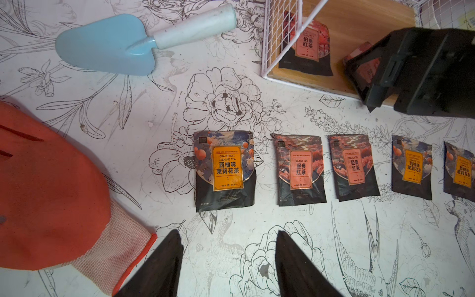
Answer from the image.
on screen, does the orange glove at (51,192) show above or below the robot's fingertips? Above.
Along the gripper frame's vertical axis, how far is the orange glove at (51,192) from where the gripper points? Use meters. Down 0.022 m.
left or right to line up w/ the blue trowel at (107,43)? Left.
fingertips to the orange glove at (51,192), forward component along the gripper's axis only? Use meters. About 0.062 m.
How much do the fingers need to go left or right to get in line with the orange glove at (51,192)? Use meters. Left 0.172 m.
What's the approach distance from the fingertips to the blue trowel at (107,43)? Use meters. About 0.157 m.
